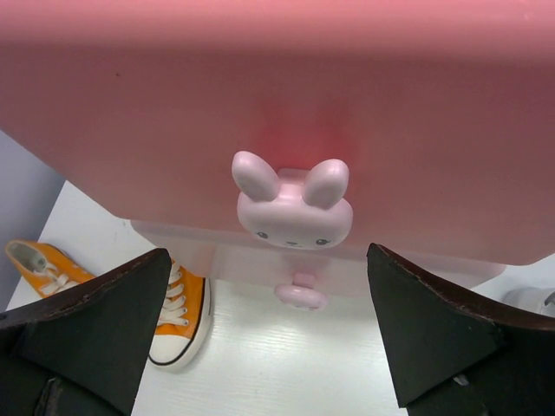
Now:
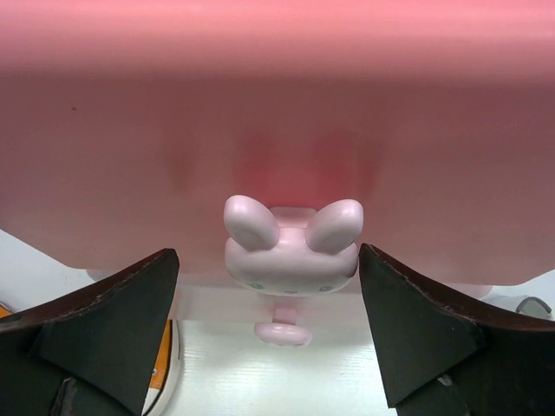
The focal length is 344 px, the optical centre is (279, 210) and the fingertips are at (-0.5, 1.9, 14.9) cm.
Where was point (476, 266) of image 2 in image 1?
[483, 245]
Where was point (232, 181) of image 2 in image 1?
[248, 143]
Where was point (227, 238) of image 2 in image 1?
[239, 192]
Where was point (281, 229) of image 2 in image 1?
[282, 184]
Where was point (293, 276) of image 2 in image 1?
[292, 227]
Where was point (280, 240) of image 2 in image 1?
[280, 194]
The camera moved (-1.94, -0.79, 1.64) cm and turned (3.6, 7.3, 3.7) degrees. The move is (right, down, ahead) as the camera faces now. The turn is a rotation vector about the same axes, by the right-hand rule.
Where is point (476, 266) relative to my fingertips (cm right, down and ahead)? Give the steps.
In image 1: (483, 245)
Lens distortion: small
With the camera's turn undone = (483, 245) rotated by (-3.6, -7.3, -3.7) degrees = (431, 253)
Shift in x = 431 - 476 = -45 px
Pixels from centre = 431 - 279 = 152 px
Depth = (focal length * move right - pixels from centre * move ahead) / shift = (344 * (-1.94) - 152 * 1.64) / (-45) = (-667.36 - 249.28) / (-45) = -916.64 / (-45) = 20.4 cm
Right of the camera = (x - centre x) * depth / focal length = (476 - 279) * 20.4 / 344 = 11.7 cm
Down from the camera = (y - centre y) * depth / focal length = (266 - 210) * 20.4 / 344 = 3.3 cm
From the fingertips = (right, down, depth) - fingertips = (11.7, 3.3, 20.4) - (-0.5, 1.9, 14.9) = (12.2, 1.4, 5.5) cm
If I closed now, would that point be between the fingertips? no
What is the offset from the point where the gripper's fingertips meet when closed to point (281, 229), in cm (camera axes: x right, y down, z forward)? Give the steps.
In image 1: (282, 184)
Lens distortion: small
With the camera's turn undone = (282, 184) rotated by (-3.6, -7.3, -3.7) degrees = (237, 207)
Shift in x = 237 - 281 = -44 px
Pixels from centre = 237 - 279 = -42 px
Depth = (focal length * move right - pixels from centre * move ahead) / shift = (344 * (-1.94) - (-42) * 1.64) / (-44) = (-667.36 - (-68.88)) / (-44) = -598.48 / (-44) = 13.6 cm
Right of the camera = (x - centre x) * depth / focal length = (281 - 279) * 13.6 / 344 = 0.1 cm
Down from the camera = (y - centre y) * depth / focal length = (229 - 210) * 13.6 / 344 = 0.8 cm
From the fingertips = (right, down, depth) - fingertips = (0.1, 0.8, 13.6) - (-0.5, 1.9, 14.9) = (0.6, -1.1, -1.3) cm
If I closed now, would that point be between the fingertips? maybe
